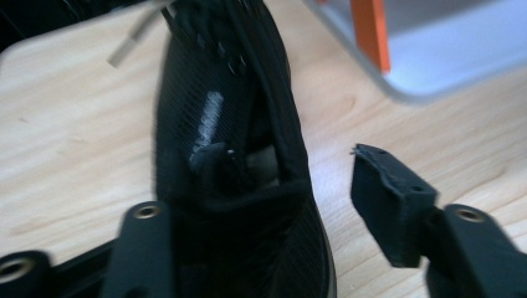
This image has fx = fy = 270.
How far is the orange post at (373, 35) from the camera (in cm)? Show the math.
True size ≈ 2.4 cm
Endpoints: (355, 37), (386, 34)
Size in pixels = √((386 − 355)² + (37 − 34)²) = 31 px
Depth = focal length × true size ÷ size in pixels = 270 × 2.4 ÷ 31 = 20.9 cm
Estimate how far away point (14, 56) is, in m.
0.289
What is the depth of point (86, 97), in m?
0.244
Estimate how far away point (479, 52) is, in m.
0.214
